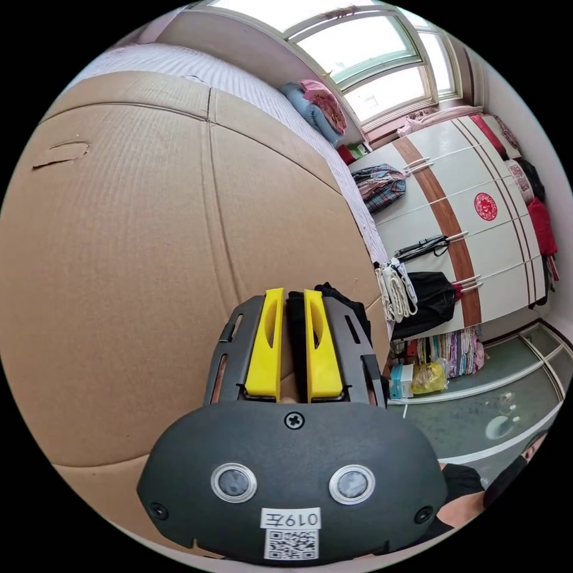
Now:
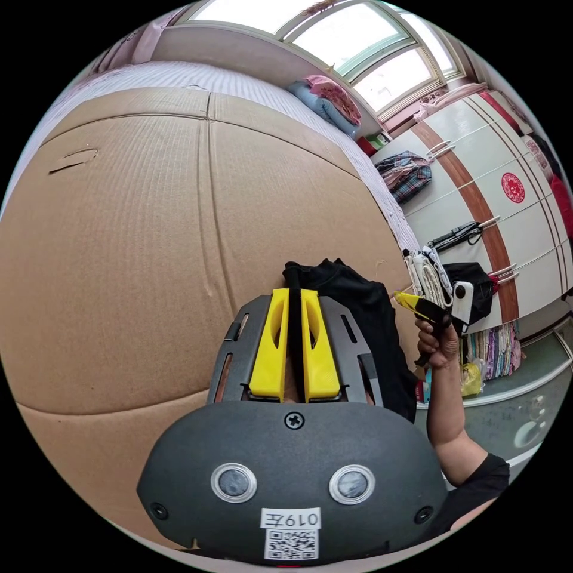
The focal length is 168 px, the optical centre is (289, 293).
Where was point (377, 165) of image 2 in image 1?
[354, 174]
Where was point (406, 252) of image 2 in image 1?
[376, 264]
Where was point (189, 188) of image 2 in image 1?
[183, 198]
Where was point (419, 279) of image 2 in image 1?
[387, 290]
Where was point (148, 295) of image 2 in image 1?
[146, 329]
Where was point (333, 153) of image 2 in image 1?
[318, 163]
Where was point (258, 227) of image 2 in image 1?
[253, 248]
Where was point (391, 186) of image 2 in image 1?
[365, 196]
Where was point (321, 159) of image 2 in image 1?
[307, 170]
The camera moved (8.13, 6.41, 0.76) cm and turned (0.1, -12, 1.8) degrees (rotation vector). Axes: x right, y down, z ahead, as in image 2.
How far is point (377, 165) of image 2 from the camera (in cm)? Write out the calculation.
Same point in image 1: (354, 174)
Lens distortion: too large to triangulate
Depth: about 306.7 cm
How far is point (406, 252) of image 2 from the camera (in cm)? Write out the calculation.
Same point in image 1: (376, 264)
Lens distortion: too large to triangulate
Depth: about 141.5 cm
